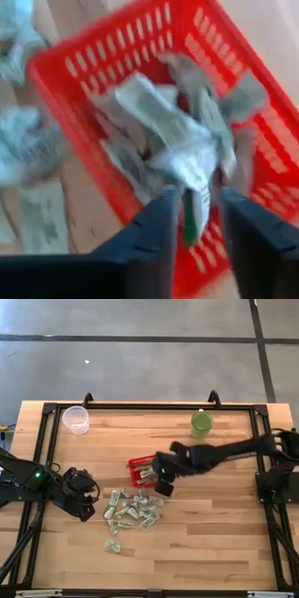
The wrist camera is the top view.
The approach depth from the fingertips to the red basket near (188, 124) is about 58 millimeters.
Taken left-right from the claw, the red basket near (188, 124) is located 3 millimeters left.
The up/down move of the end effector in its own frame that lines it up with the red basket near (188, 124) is 14 millimeters up.
